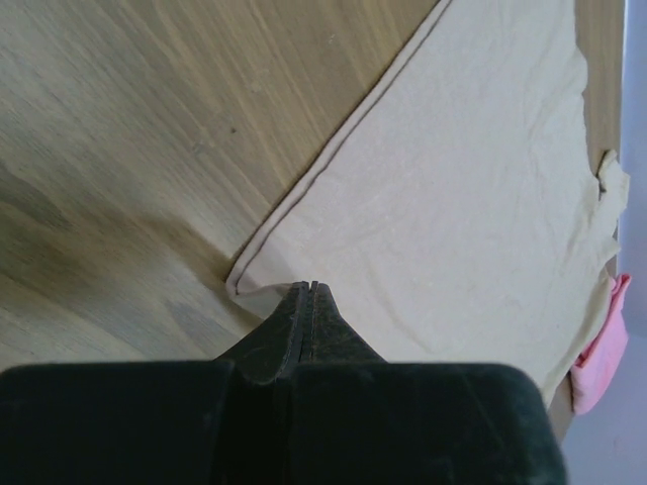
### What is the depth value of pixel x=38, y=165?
Roughly 13.2 cm

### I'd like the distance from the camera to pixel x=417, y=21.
Roughly 23.7 cm

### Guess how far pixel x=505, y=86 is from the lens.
Roughly 32.2 cm

